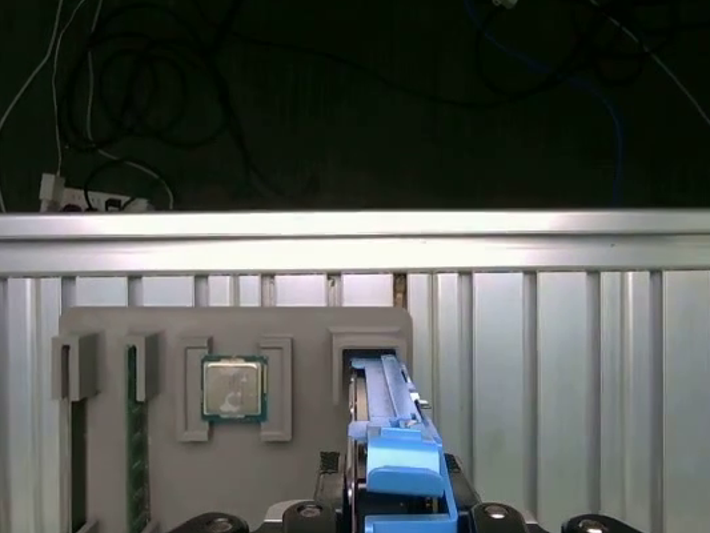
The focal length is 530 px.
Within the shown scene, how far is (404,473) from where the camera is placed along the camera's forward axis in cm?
12.2

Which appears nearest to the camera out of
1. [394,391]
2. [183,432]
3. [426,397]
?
[394,391]

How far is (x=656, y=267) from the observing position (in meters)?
0.324

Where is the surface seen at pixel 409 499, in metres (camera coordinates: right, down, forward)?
(0.013, 0.056, 0.125)

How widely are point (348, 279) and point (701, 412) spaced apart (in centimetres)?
23.7

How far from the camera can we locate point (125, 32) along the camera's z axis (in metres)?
1.153

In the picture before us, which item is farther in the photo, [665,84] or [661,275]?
[665,84]

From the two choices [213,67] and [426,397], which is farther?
[213,67]

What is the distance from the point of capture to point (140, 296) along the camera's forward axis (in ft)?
1.039

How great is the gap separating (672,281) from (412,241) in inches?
6.50

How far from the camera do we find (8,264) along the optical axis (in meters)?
0.314

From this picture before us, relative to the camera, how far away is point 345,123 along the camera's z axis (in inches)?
45.48

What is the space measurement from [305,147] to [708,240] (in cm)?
92.4

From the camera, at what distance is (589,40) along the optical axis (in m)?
1.166

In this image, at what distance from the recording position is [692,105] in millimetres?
1178

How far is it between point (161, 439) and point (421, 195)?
0.928m

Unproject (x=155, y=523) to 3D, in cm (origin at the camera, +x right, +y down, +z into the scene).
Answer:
(-11.6, 14.9, 30.2)

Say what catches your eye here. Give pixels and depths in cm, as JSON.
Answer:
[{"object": "tray", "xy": [296, 479], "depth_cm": 30.9}, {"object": "disk", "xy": [397, 465], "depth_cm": 12.5}]
